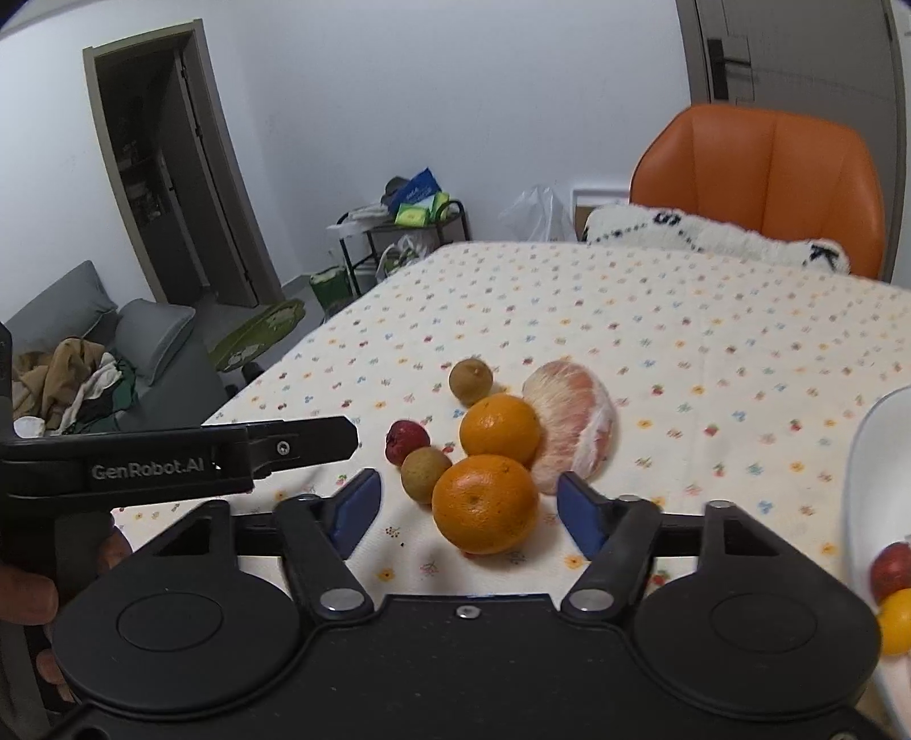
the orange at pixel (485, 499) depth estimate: 0.157 m.
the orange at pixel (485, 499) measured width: 0.042 m.
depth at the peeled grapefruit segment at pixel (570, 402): 0.213 m.
